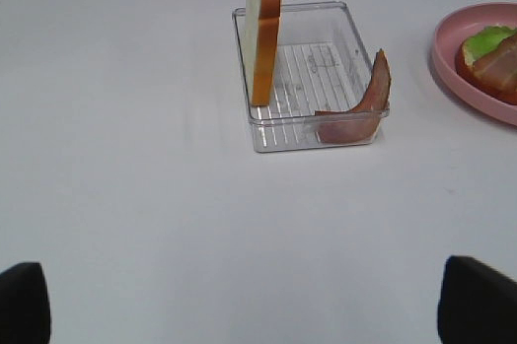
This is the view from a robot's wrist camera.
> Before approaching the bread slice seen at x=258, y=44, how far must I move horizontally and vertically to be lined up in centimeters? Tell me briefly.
Roughly 1.9 centimeters to the right and 1.5 centimeters up.
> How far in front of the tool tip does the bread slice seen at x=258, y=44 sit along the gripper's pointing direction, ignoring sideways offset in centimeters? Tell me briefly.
Approx. 37.7 centimeters.
